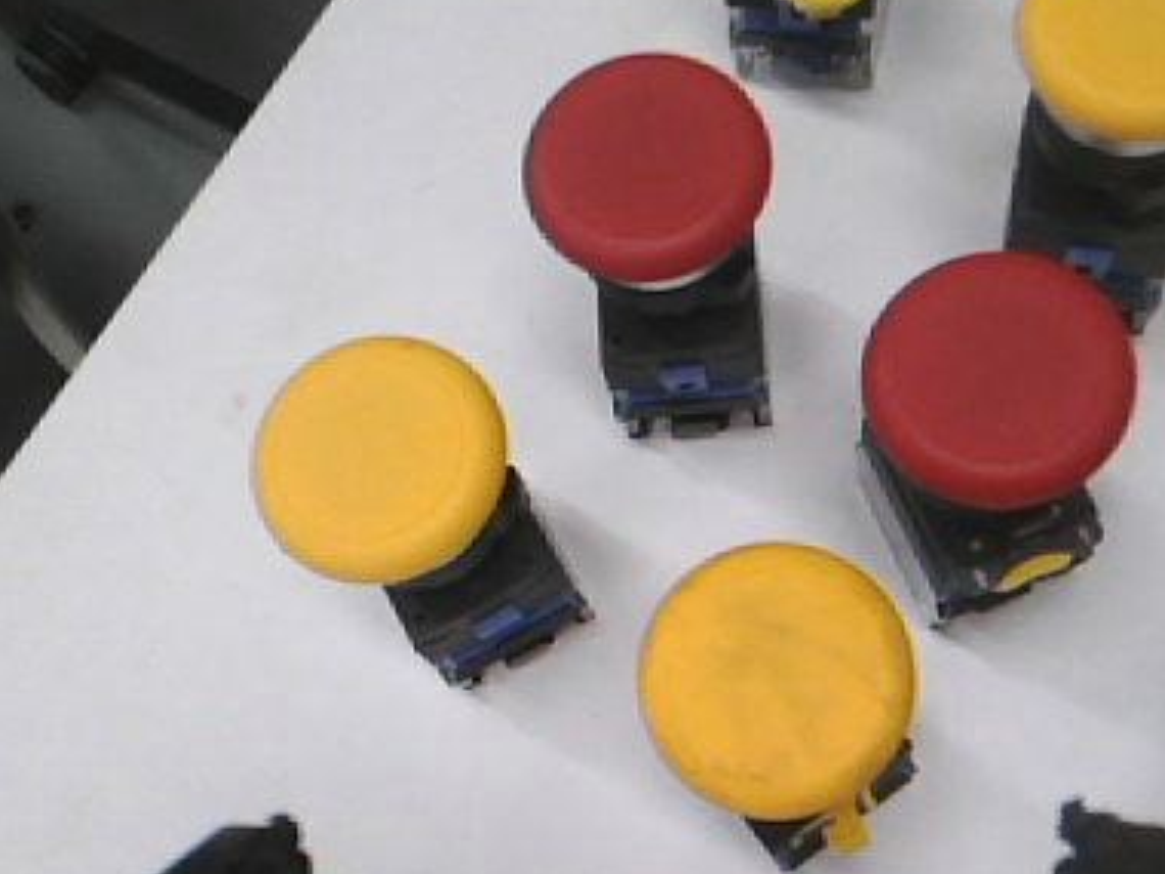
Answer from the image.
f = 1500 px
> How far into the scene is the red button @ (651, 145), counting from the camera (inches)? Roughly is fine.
9 in or so.
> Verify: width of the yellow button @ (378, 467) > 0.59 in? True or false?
true
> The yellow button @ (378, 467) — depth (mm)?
Estimated at 219 mm.
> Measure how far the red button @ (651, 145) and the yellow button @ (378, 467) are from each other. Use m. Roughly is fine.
Roughly 0.06 m in a straight line.
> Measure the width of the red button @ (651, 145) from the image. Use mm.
That'd be about 37 mm.
